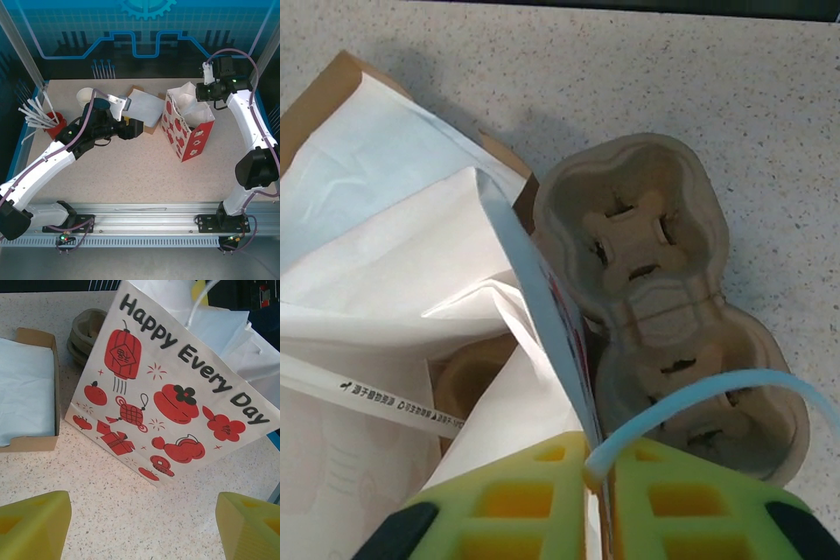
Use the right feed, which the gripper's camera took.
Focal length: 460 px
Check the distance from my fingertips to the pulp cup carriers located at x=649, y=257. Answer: 21.6 centimeters
